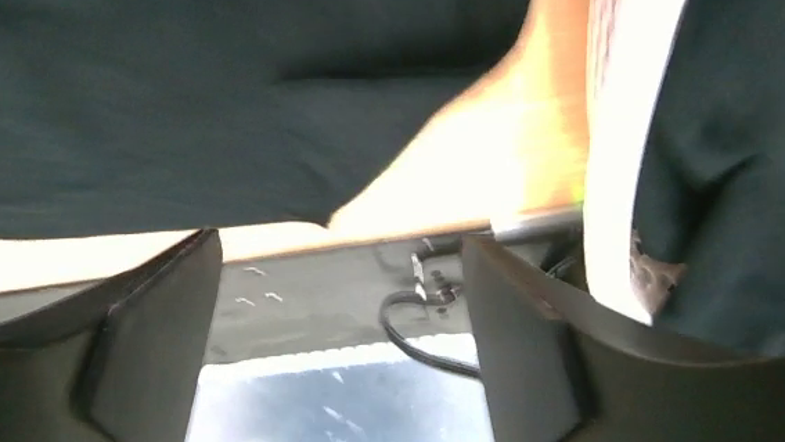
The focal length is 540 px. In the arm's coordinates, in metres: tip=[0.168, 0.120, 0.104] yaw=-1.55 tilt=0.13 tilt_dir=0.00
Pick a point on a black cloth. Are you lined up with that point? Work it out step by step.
Black cloth: at (172, 36)
Spot straight below the gripper: (341, 66)
Error right in the image ~ -0.065 m
Error up in the image ~ 0.014 m
Image right, in the arm's axes = (cos(yaw), sin(yaw)) = (cos(-1.55), sin(-1.55)) = (0.021, -1.000)
Image up, in the arm's axes = (-sin(yaw), cos(yaw)) = (1.000, 0.021)
Move = error right * image right + error up * image up = -0.065 * (0.021, -1.000) + 0.014 * (1.000, 0.021) = (0.013, 0.065) m
Target = tip + move = (0.168, 0.120) + (0.013, 0.065) = (0.181, 0.185) m
Distance to move = sqrt(0.013**2 + 0.065**2) = 0.066 m
Lined up (within 0.02 m)? 0.066 >= 0.02, so no
